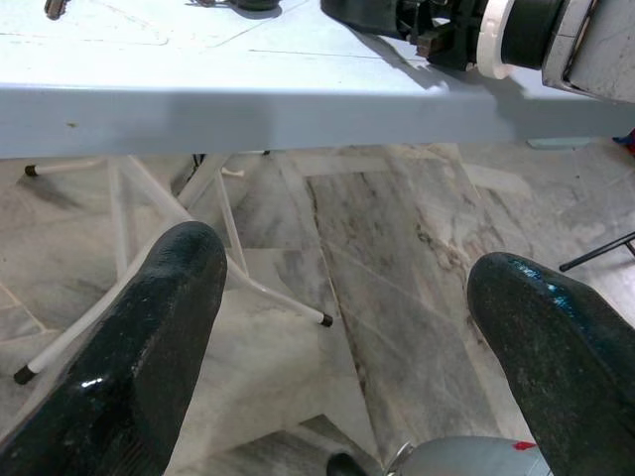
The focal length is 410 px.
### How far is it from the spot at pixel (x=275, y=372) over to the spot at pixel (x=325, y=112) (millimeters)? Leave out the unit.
731

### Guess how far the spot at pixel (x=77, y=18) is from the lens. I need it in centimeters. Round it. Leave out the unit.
21

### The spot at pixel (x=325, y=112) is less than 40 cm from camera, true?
Yep.

